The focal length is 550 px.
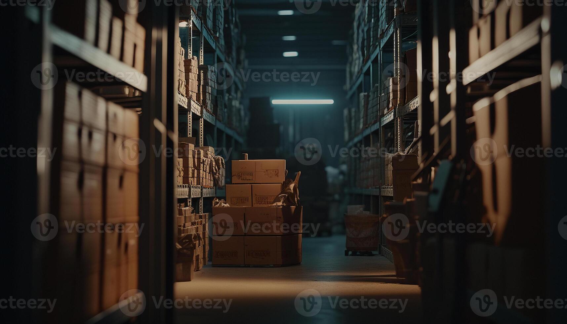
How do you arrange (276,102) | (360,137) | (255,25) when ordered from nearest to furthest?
(360,137)
(255,25)
(276,102)

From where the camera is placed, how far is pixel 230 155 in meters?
14.1

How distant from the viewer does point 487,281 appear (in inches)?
166

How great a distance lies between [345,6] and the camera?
13820 millimetres

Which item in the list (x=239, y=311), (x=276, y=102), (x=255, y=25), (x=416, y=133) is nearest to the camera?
(x=239, y=311)

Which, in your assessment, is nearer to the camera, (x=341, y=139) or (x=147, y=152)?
(x=147, y=152)

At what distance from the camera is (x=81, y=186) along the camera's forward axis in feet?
11.4

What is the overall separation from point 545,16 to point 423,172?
1891mm

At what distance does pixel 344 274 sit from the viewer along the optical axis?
7.55 metres

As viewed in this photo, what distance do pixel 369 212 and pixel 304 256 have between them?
2138mm

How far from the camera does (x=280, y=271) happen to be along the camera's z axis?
7.95 metres

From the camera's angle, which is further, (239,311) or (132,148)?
(239,311)

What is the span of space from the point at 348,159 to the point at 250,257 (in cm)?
792

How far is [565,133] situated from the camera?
3039 mm

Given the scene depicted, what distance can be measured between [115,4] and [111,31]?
313 mm

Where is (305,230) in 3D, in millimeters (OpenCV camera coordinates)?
(649, 1980, 15844)

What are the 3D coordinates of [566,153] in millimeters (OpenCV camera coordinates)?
(1550, -46, 3002)

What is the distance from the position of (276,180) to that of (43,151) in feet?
21.5

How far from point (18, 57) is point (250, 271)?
581 centimetres

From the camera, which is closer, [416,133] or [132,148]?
[132,148]

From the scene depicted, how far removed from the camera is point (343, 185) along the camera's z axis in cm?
1714

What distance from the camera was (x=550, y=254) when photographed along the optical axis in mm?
3033

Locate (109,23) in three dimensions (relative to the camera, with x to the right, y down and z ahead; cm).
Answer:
(-120, -95, 378)
